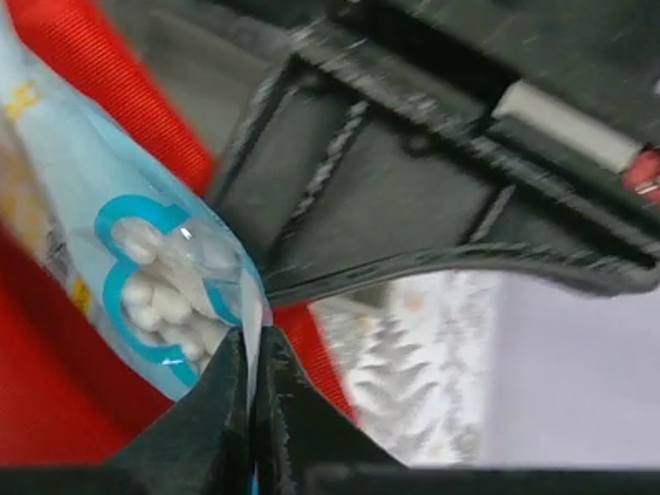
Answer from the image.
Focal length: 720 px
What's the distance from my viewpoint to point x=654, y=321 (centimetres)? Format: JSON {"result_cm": 57.8}
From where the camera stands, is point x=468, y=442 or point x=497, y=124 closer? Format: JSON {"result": "point x=497, y=124"}
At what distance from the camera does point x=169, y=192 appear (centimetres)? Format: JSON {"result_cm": 13.7}
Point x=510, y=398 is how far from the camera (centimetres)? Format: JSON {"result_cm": 64.6}
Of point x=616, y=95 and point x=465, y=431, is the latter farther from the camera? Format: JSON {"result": true}
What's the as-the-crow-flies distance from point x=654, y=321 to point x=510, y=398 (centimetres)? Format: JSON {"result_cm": 13.7}
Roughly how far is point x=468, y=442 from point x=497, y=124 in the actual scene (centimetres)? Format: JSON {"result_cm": 51.6}
